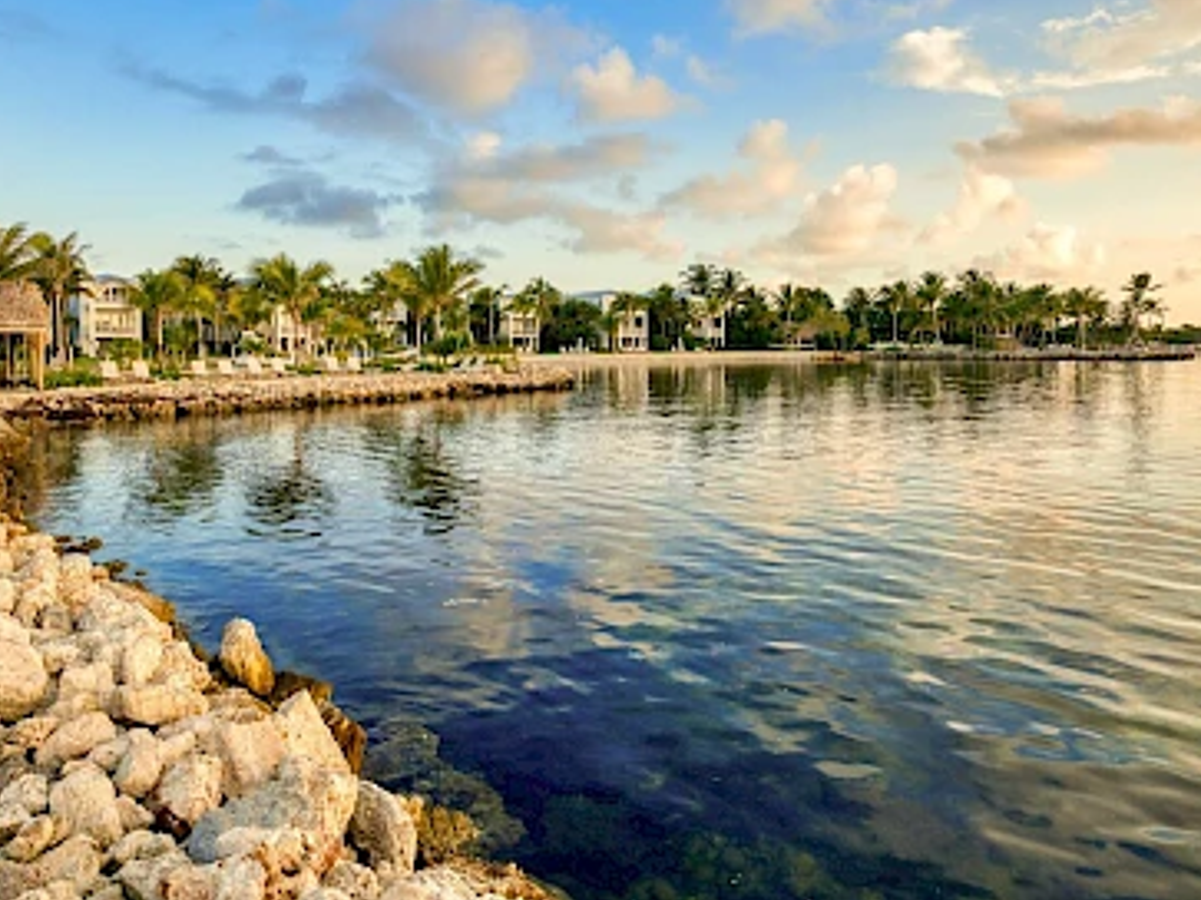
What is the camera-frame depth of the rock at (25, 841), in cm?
443.6
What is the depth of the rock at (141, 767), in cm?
520.3
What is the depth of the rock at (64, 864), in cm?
430.9
